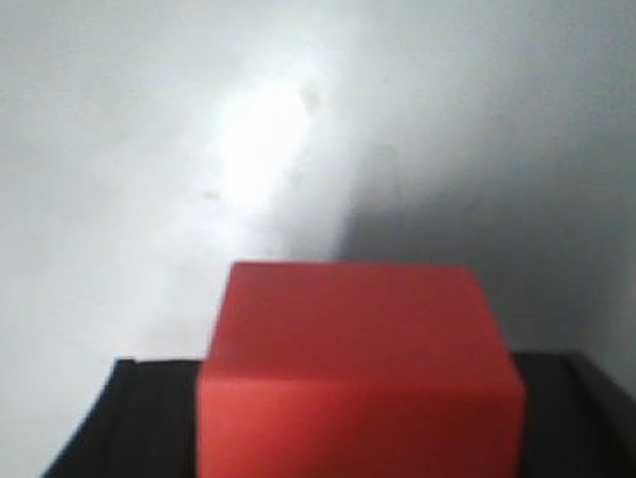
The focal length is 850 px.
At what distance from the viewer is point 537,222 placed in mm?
202

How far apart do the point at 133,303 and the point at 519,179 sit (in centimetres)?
9.9

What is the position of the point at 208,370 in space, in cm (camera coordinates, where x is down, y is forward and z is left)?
(1.4, 9.3, 1.2)

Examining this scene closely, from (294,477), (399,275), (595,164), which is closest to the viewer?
(294,477)

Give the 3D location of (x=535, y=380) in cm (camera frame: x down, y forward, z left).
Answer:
(1.8, 10.7, -2.7)

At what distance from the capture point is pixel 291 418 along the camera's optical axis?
0.093 metres

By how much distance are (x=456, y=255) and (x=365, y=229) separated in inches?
0.90

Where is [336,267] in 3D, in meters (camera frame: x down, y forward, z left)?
(0.004, 0.123, -0.003)

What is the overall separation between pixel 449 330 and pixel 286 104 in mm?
112

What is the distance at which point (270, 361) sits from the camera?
95mm

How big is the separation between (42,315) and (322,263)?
4.62 inches

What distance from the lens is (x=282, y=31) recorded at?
203 mm

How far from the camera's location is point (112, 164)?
21.1cm

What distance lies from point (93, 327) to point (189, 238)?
3.3 cm

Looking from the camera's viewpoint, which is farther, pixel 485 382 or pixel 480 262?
pixel 480 262

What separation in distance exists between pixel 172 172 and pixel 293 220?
3.2cm

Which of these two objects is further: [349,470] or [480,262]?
[480,262]

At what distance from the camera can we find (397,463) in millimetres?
98

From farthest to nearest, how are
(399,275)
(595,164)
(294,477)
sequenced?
(595,164), (399,275), (294,477)

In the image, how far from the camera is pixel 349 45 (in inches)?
7.93

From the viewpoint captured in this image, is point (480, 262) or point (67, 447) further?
point (480, 262)

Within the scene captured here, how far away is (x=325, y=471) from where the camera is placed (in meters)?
0.096

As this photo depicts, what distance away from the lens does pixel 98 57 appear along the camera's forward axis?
20.8 cm
